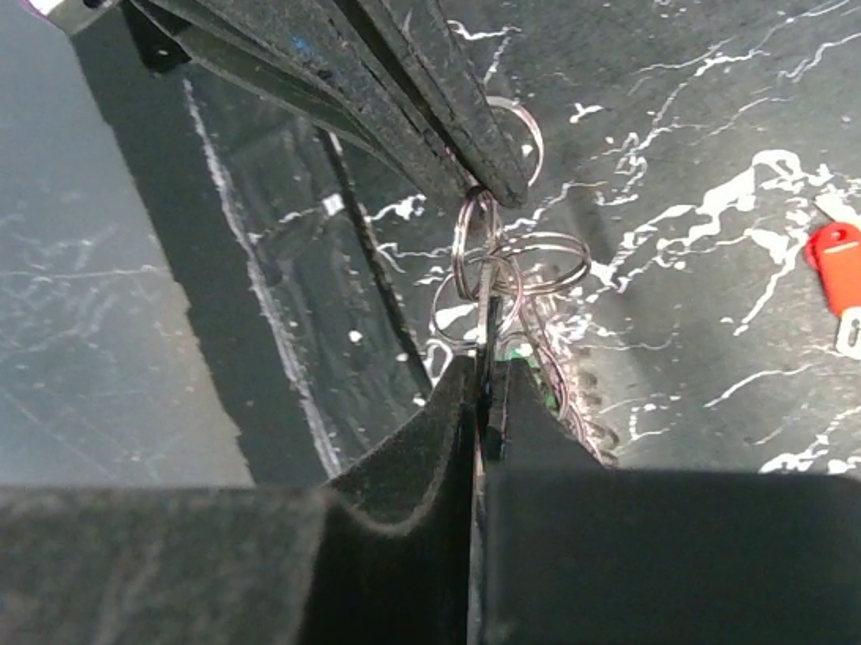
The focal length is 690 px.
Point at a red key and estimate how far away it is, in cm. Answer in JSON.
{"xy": [833, 251], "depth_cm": 31.6}
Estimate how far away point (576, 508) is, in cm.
3.3
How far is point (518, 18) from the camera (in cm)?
35.3
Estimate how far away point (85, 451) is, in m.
0.427
